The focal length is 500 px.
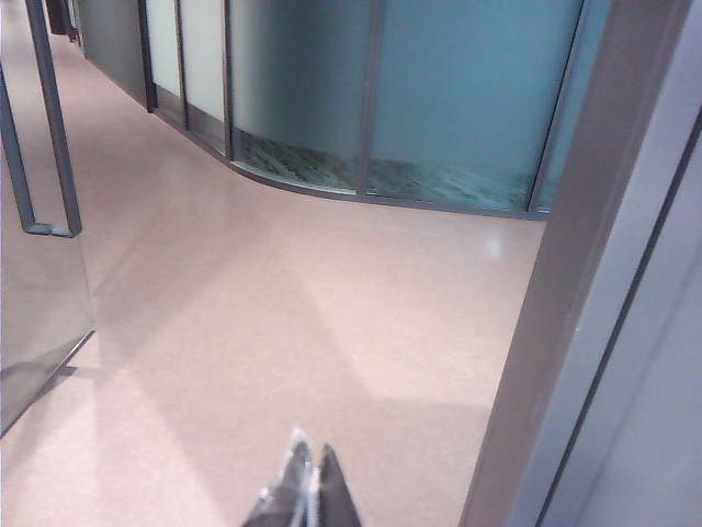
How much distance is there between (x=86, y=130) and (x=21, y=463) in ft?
9.32

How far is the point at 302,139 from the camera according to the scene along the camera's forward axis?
2783mm

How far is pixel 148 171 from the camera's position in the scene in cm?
281.3

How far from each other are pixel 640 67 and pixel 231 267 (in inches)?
71.58

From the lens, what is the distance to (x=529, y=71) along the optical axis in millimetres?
2457

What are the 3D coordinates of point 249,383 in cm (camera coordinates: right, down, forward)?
(-30.9, 33.1, 138.8)

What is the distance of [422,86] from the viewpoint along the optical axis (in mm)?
2552

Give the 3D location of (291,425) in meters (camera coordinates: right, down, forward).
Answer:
(-0.176, 0.408, 1.268)

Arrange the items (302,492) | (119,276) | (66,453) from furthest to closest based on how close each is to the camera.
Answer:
(119,276)
(66,453)
(302,492)

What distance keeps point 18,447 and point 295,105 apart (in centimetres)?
207.6

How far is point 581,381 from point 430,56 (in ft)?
8.03

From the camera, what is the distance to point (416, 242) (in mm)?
2325

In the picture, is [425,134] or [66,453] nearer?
[66,453]

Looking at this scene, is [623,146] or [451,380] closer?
[623,146]

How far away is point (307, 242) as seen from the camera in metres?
2.21

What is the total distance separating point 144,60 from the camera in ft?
12.29

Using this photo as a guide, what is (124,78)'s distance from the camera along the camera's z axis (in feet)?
13.87
